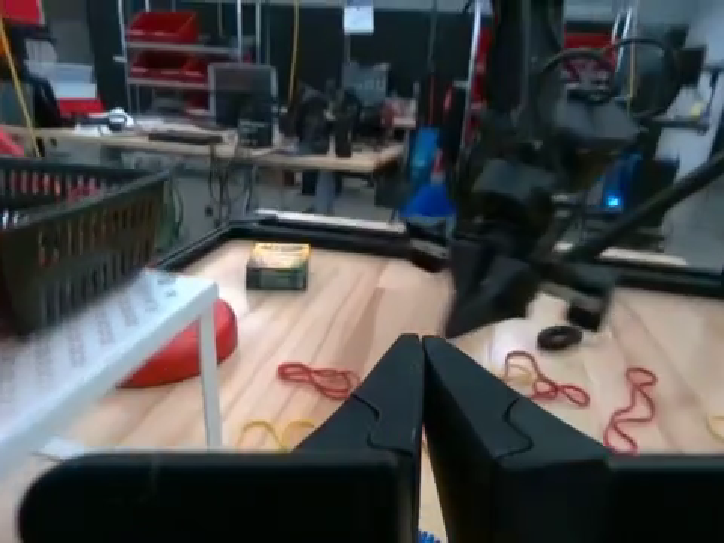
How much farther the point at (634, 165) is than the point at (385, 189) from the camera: 1.18 m.
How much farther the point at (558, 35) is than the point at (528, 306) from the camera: 0.09 m.
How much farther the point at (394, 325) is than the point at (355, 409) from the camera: 0.46 m.
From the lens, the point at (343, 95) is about 2.30 m away.
